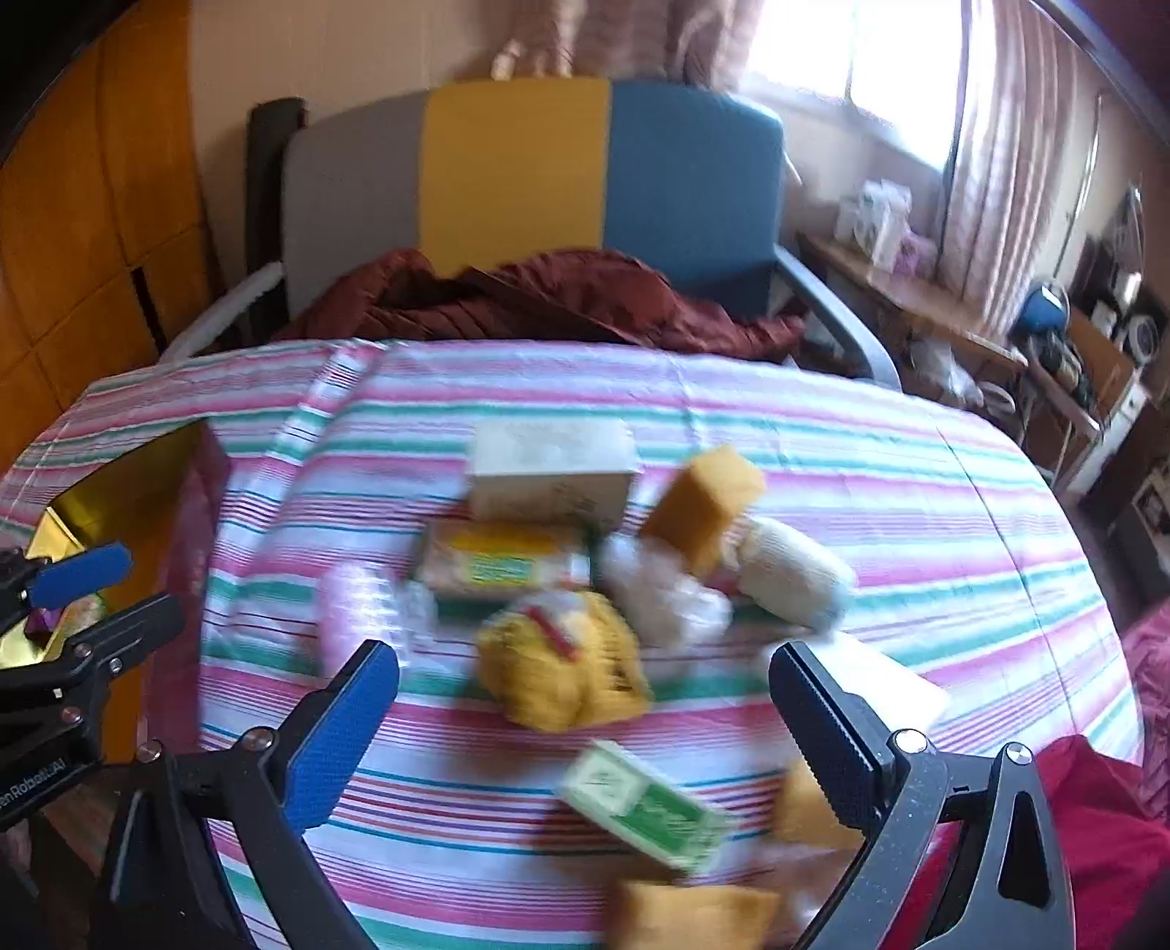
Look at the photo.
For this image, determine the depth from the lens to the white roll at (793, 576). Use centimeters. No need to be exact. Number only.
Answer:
22
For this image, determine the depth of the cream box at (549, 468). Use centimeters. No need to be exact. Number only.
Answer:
25
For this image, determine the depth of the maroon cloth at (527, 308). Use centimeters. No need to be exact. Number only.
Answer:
49
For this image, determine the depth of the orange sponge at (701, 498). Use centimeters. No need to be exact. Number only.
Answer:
22
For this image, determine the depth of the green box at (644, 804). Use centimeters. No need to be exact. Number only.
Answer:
15
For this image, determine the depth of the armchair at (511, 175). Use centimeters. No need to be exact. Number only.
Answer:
70
